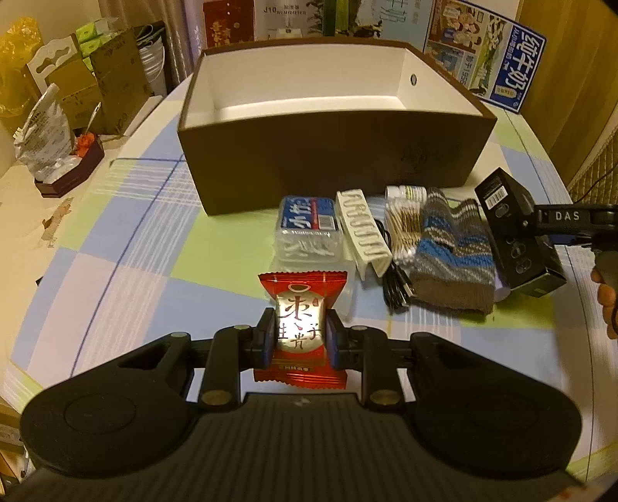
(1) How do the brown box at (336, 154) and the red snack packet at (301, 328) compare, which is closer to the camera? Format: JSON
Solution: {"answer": "red snack packet"}
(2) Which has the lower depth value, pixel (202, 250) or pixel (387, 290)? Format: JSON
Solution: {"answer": "pixel (387, 290)"}
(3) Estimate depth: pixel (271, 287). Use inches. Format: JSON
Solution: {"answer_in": 6.1}
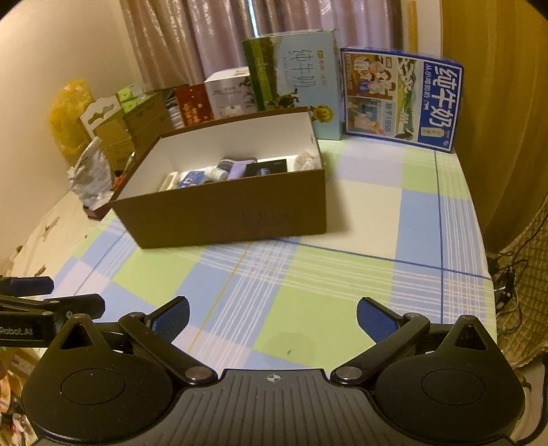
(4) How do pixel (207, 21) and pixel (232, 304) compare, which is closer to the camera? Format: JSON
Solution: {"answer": "pixel (232, 304)"}
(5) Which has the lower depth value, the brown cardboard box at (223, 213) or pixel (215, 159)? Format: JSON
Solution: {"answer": "brown cardboard box at (223, 213)"}
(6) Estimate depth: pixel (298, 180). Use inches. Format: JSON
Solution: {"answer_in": 12.9}
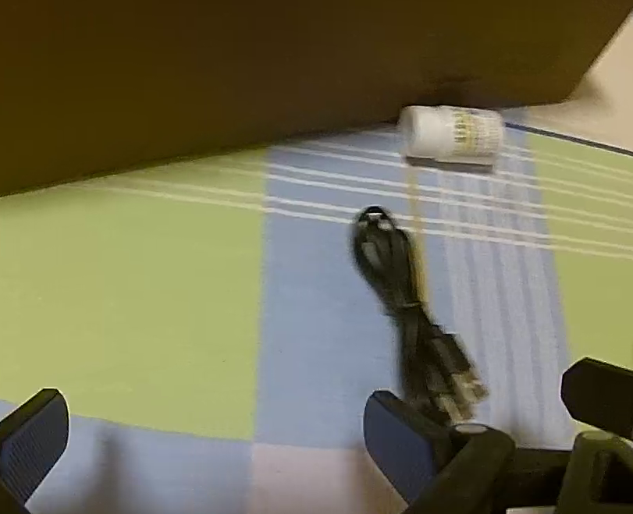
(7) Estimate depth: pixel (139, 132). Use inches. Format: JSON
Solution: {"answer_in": 8.9}
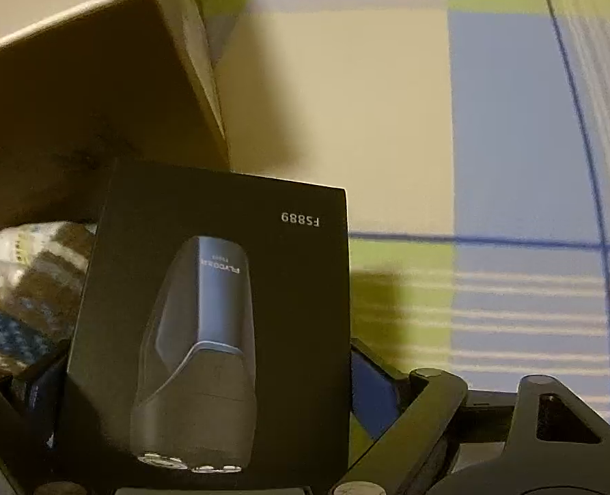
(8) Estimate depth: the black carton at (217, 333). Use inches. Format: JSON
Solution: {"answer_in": 4.6}
